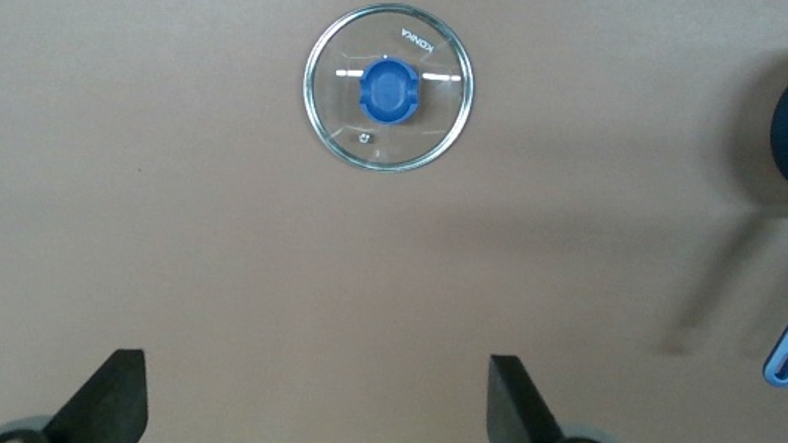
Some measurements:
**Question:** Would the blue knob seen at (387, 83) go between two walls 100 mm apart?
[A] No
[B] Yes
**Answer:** [B]

